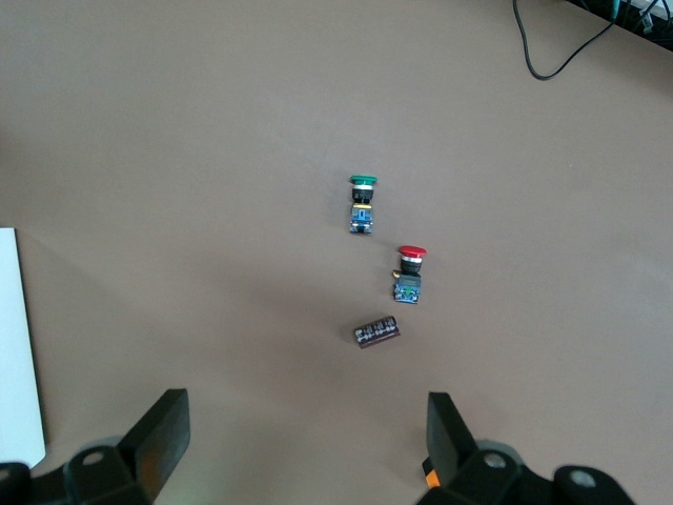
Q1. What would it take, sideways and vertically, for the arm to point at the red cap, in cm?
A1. right 11.4 cm, up 1.6 cm

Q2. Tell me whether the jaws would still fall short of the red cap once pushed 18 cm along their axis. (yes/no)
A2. yes

